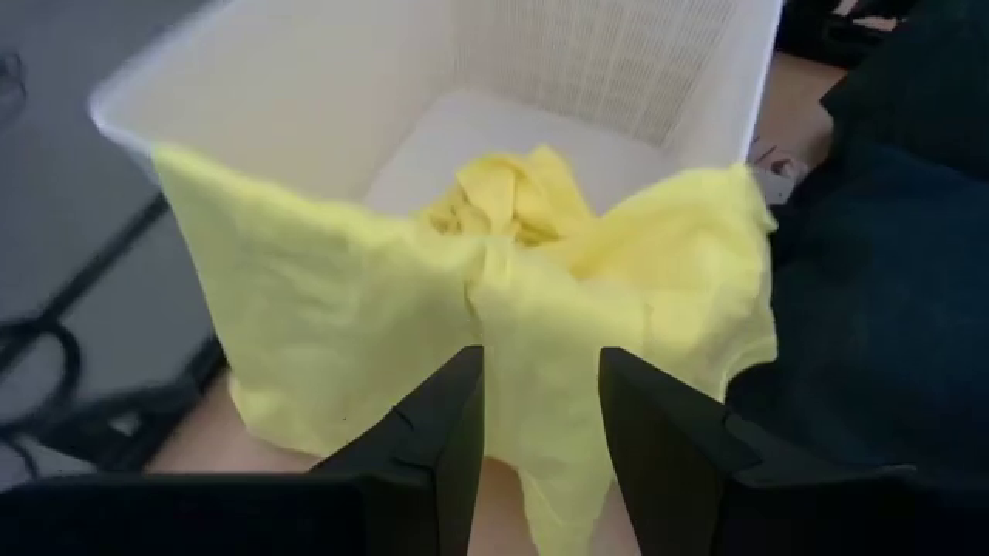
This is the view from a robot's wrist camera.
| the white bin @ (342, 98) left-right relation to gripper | left |
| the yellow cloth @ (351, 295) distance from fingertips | 11.8 cm |
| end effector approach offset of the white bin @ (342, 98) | 32.9 cm |
